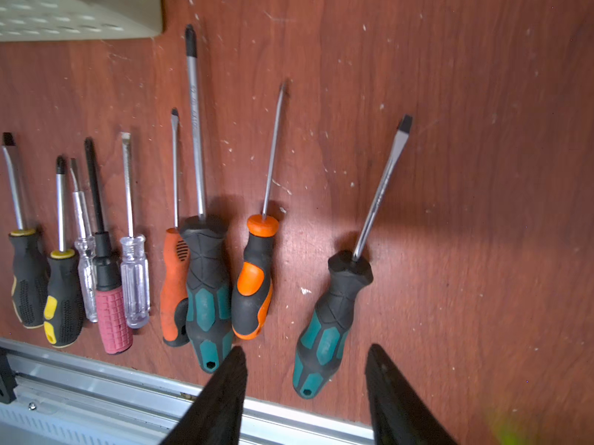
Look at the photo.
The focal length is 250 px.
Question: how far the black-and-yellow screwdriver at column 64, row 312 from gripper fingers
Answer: 242 mm

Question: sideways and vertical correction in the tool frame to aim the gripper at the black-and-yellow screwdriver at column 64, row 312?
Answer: 211 mm to the left; 73 mm down

